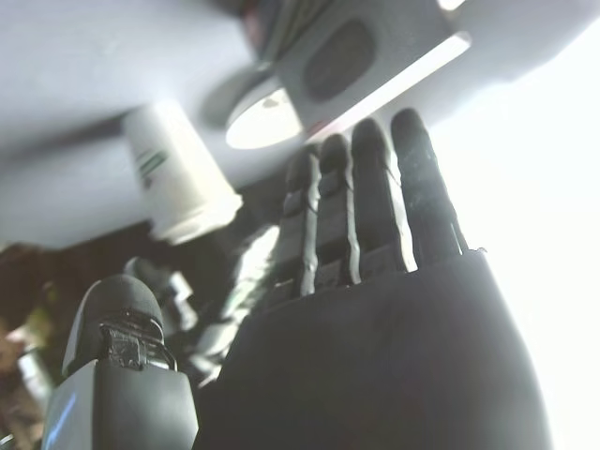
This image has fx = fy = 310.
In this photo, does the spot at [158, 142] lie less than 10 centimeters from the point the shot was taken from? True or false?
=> false
